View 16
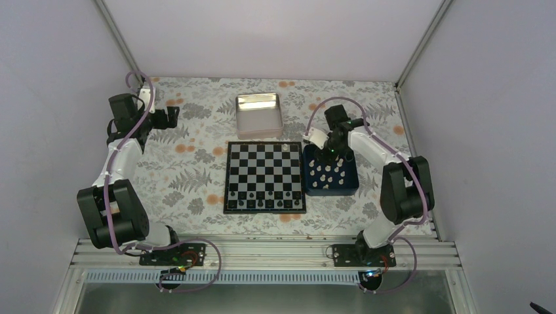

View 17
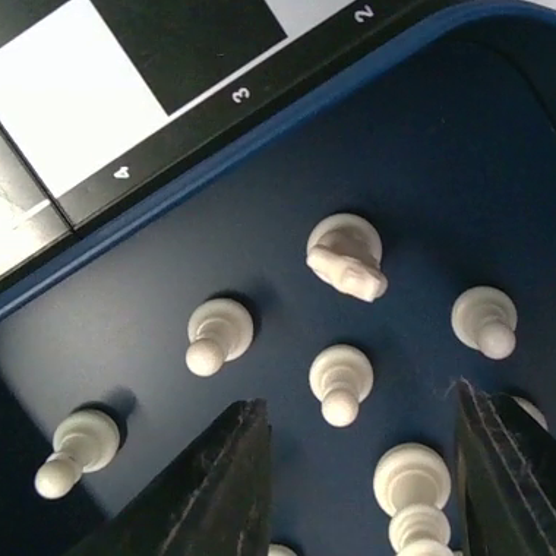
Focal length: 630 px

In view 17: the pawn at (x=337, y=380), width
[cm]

1.6 centimeters

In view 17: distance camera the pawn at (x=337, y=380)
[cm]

15.1 centimeters

